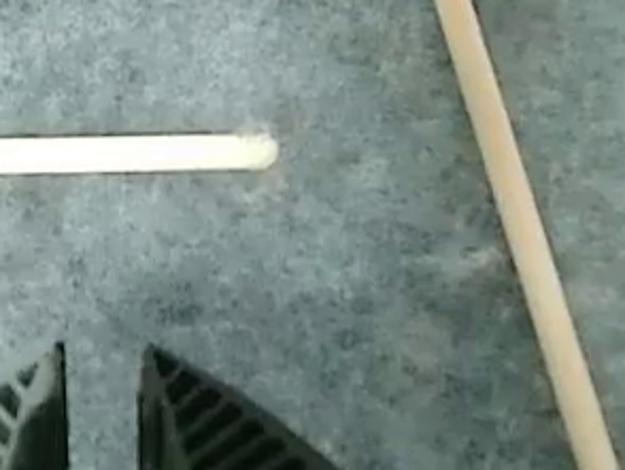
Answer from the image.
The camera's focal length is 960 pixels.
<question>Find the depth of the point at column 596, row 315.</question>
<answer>18.9 centimeters.</answer>
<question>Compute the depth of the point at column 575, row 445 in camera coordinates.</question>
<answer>18.6 centimeters.</answer>
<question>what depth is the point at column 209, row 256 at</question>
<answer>17.8 centimeters.</answer>
